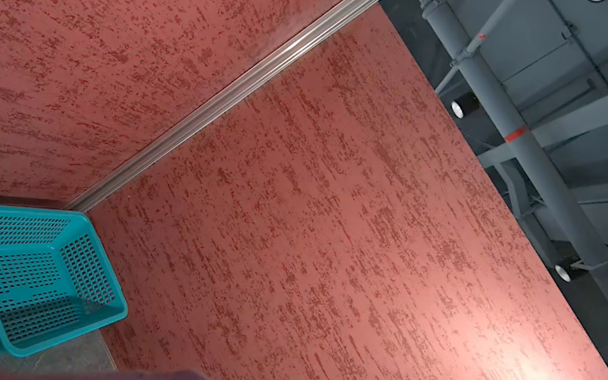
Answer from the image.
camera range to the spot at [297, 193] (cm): 90.5
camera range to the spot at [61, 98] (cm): 55.3
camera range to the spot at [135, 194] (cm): 94.8
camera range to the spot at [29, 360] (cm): 62.5
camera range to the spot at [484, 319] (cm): 85.8
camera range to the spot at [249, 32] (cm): 74.1
